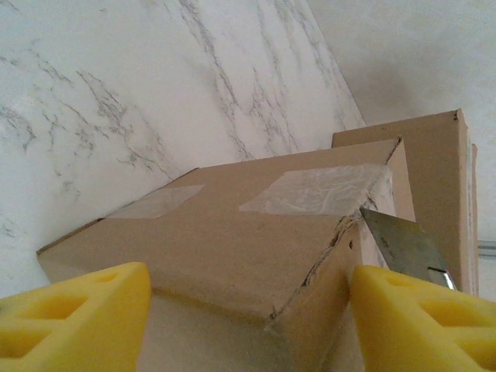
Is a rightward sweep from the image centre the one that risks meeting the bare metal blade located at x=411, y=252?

yes

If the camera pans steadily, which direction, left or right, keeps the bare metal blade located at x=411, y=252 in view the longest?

right

